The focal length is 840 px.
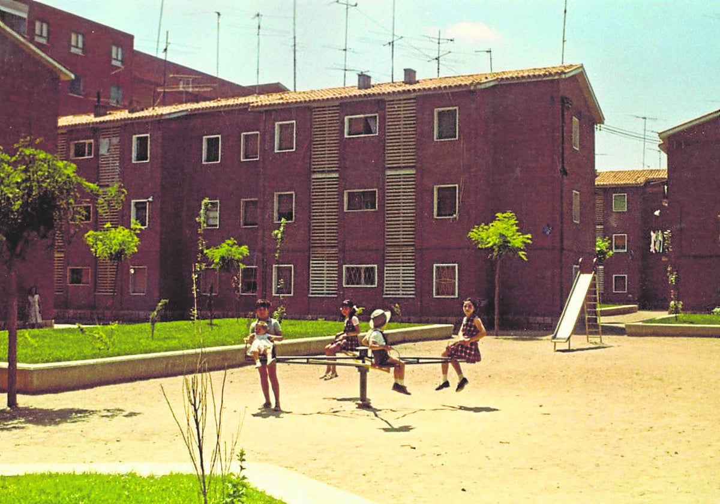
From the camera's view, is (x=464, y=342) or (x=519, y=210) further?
(x=519, y=210)

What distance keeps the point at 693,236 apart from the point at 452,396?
3146 cm

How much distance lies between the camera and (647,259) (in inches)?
2418

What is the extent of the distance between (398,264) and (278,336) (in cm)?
2273

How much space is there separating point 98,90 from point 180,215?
80.4 ft

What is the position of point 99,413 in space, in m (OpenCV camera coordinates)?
(-3.94, 2.44, 12.70)

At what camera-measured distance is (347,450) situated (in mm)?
9625

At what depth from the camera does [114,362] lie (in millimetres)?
16438

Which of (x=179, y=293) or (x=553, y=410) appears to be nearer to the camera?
(x=553, y=410)

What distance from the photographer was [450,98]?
35219 mm

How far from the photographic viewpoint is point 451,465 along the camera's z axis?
875cm

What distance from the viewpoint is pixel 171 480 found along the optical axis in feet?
24.5

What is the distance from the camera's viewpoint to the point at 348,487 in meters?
7.78

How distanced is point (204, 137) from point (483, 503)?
36403 mm

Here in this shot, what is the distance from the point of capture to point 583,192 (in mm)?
37938

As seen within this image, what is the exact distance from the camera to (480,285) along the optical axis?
34406mm

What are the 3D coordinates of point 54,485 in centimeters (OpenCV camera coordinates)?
(-267, 204, 734)

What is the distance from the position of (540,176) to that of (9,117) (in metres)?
21.0

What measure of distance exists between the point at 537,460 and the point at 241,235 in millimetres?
32500

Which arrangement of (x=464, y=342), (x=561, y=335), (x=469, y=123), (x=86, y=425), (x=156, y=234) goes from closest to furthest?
1. (x=86, y=425)
2. (x=464, y=342)
3. (x=561, y=335)
4. (x=469, y=123)
5. (x=156, y=234)

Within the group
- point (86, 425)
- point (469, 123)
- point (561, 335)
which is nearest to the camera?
point (86, 425)

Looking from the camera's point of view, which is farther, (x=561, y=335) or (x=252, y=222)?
(x=252, y=222)

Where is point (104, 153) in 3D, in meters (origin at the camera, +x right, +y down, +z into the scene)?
(-13.23, -5.11, 43.50)
